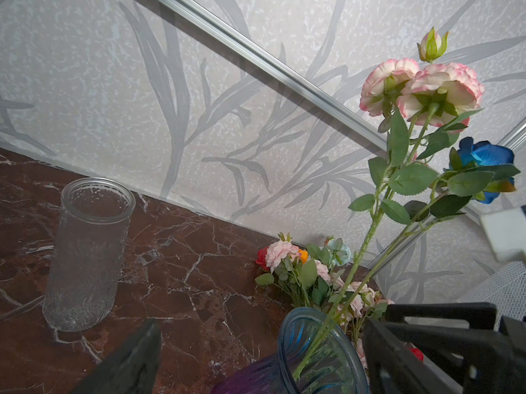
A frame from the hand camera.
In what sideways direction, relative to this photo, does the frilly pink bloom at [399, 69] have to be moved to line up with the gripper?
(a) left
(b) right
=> a
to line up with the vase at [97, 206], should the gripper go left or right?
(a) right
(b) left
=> b
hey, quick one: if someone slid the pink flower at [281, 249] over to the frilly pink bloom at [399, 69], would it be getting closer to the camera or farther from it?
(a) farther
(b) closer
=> b
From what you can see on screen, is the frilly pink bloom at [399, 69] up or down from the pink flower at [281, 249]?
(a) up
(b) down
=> a
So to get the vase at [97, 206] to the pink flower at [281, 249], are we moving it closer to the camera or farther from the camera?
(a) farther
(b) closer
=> a
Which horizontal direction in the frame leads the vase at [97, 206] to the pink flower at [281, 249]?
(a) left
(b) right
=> b
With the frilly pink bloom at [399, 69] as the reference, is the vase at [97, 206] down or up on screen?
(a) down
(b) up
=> a
